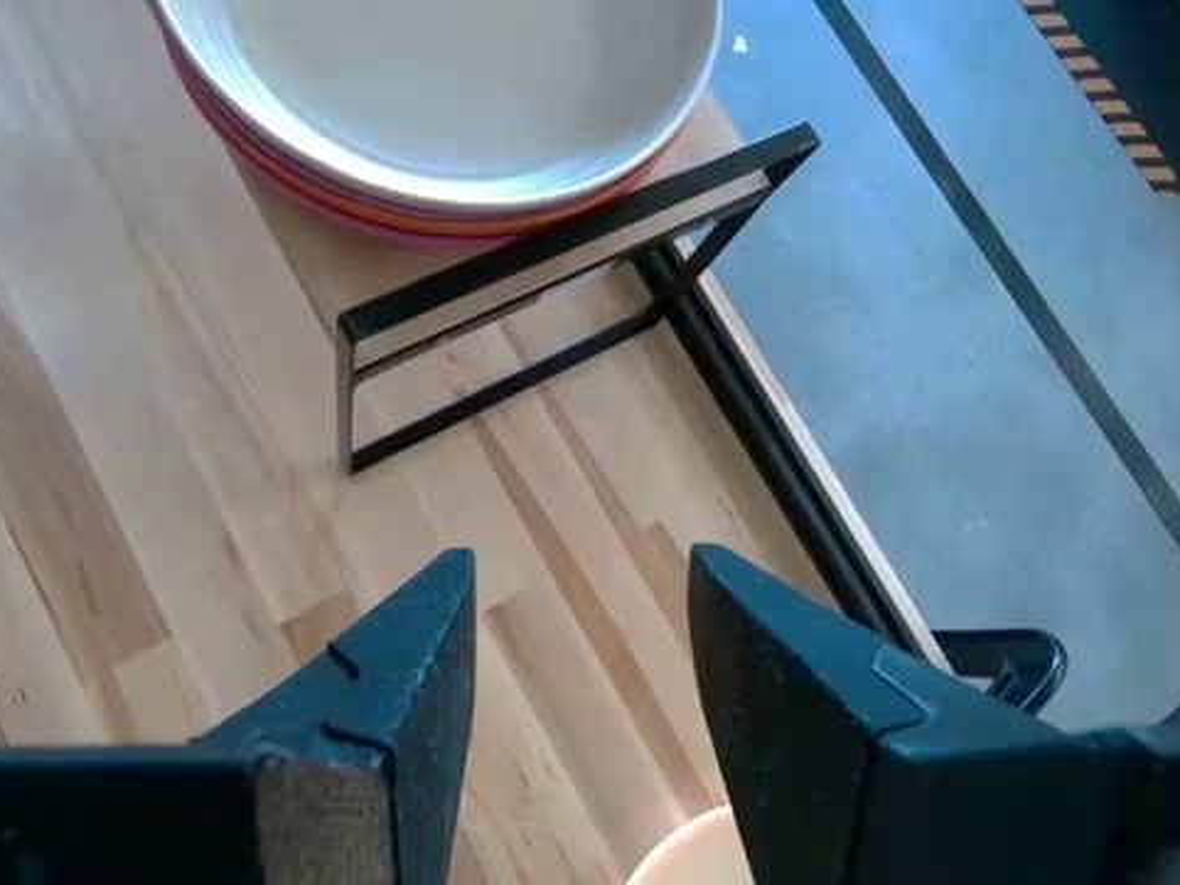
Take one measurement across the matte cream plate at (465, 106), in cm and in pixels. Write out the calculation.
Actual size ≈ 15.6 cm
Edge pixels: (229, 106), (692, 106)
Apparent size = 692 − 229 = 463 px
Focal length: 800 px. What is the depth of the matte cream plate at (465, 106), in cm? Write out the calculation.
Depth = focal length × actual size / apparent size = 800 × 15.6 / 463 = 27.0 cm
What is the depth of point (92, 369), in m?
0.401
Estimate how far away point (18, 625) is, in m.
0.365
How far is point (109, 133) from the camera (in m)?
0.435
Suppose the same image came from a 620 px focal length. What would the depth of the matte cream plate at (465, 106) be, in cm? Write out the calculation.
Depth = focal length × actual size / apparent size = 620 × 15.6 / 463 = 20.9 cm
